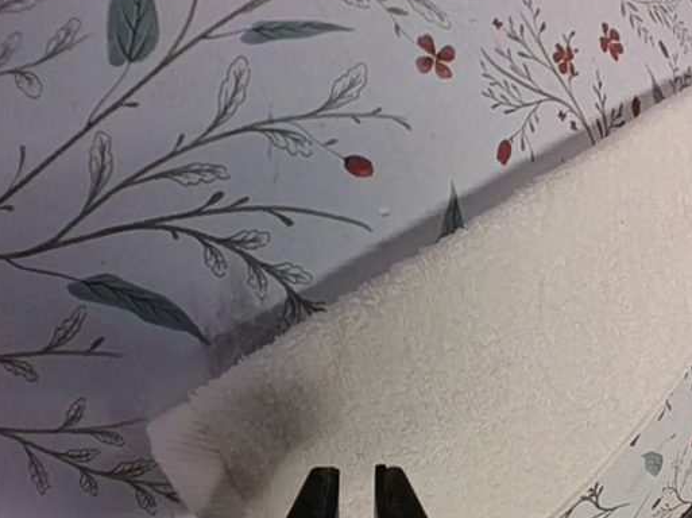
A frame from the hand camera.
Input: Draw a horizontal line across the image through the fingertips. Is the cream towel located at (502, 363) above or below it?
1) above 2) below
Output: 1) above
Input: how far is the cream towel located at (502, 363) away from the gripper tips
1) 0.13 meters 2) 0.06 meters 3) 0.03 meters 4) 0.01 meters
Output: 2) 0.06 meters
